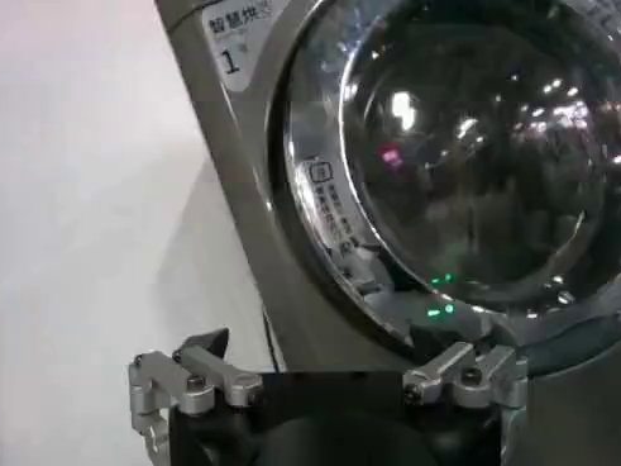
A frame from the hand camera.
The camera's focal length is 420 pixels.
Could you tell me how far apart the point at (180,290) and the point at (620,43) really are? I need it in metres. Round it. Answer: That's roughly 1.13 m.
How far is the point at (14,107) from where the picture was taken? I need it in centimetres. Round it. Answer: Roughly 128 cm from the viewpoint.
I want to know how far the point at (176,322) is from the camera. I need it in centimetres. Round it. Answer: The depth is 122 cm.
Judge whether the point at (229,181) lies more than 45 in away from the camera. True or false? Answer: False.
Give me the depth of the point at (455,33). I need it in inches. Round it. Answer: 21 in from the camera.
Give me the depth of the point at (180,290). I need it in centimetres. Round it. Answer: 124 cm.
